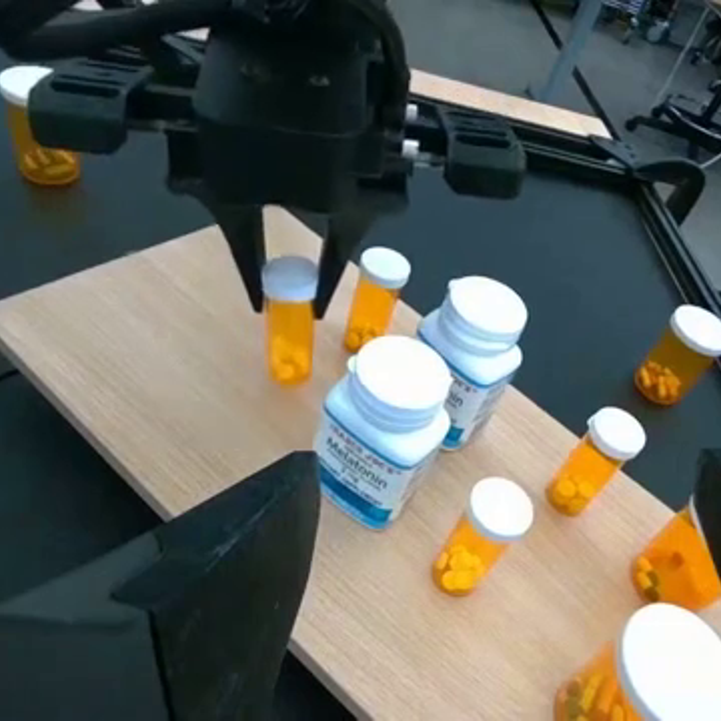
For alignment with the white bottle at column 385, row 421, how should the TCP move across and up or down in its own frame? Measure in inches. Left 1.3 in; down 2.2 in
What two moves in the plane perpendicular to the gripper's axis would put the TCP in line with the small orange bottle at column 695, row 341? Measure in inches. Right 6.5 in; down 3.5 in
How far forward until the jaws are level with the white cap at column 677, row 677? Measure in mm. 73 mm
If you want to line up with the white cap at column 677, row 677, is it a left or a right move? Right
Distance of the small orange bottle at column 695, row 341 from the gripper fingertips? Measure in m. 0.386 m
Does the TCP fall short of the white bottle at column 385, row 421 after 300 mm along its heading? Nope
